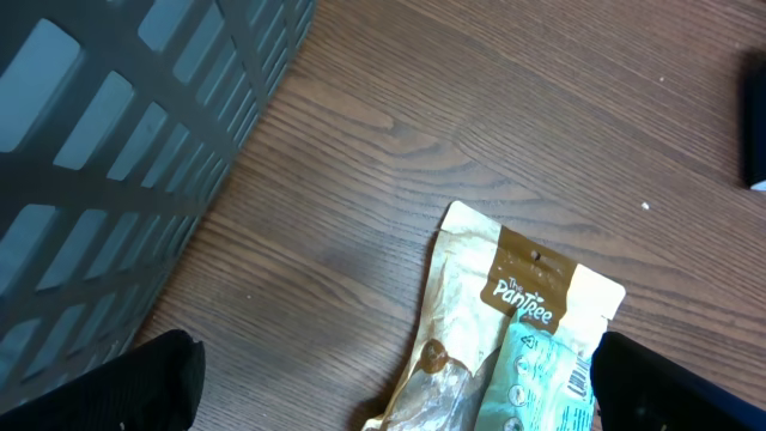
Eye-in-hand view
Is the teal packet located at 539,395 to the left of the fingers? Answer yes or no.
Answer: No.
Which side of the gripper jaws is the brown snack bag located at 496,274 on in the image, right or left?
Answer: Right.
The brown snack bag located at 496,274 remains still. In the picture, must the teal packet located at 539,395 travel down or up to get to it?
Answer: Up.
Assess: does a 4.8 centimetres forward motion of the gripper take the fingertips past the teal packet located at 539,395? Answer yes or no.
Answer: No.
